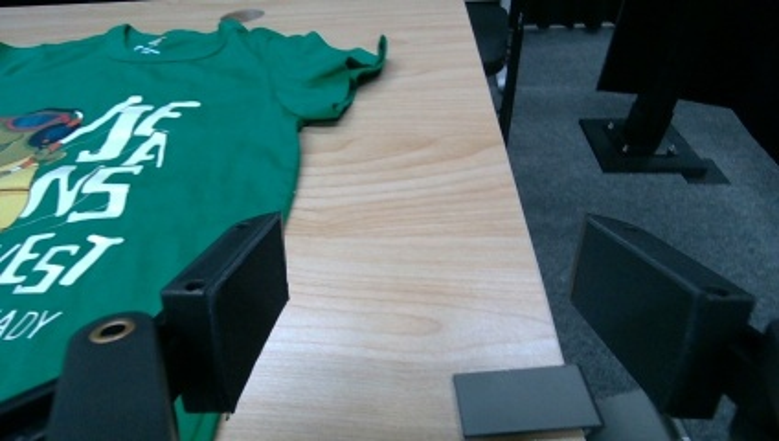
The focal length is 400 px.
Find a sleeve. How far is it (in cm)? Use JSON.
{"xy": [316, 72], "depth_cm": 29.3}
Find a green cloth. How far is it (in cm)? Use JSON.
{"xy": [153, 122], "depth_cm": 27.9}
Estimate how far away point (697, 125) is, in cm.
138.1
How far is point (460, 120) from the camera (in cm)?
26.3
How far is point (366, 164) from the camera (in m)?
0.234
